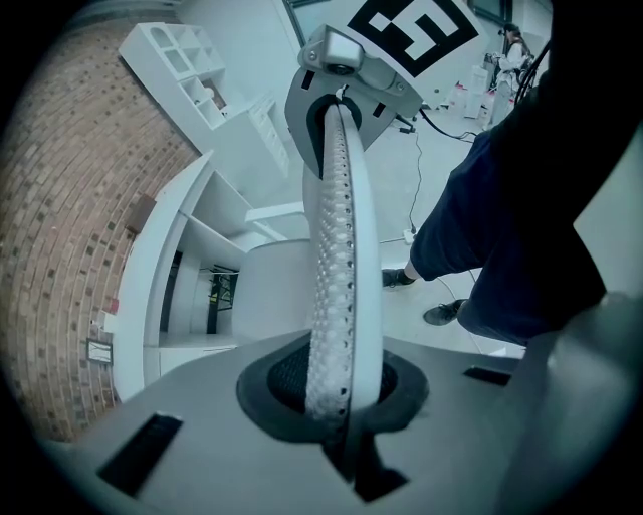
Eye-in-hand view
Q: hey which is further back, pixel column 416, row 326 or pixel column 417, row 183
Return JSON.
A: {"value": "pixel column 417, row 183"}
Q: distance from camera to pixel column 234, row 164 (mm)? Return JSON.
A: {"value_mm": 1152}
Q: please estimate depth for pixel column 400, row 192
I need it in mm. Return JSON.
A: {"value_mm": 1019}
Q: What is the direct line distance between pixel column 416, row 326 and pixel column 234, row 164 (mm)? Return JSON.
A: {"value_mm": 1836}
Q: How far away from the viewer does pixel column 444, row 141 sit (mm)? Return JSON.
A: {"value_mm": 1131}
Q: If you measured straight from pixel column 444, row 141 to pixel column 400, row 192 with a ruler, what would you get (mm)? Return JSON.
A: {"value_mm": 1039}
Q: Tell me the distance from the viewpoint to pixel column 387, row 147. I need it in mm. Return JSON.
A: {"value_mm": 1249}
